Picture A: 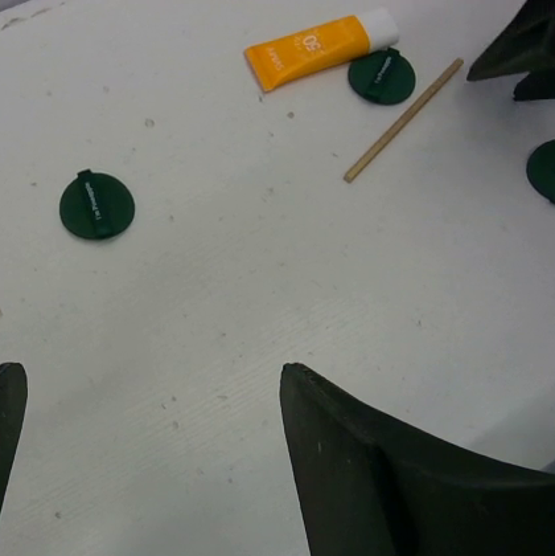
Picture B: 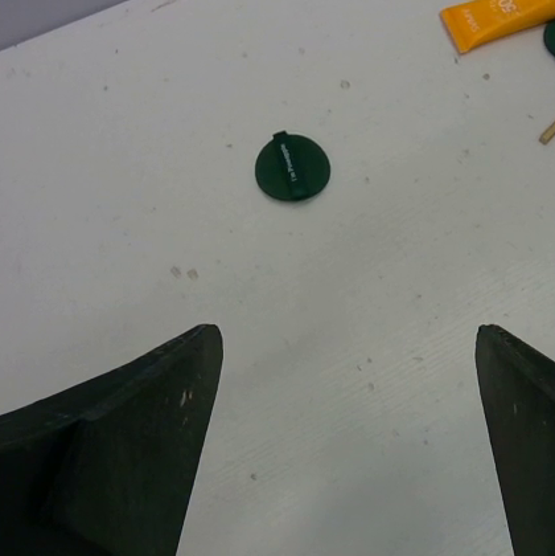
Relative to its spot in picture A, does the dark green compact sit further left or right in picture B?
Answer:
right
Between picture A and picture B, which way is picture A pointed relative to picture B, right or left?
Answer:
right
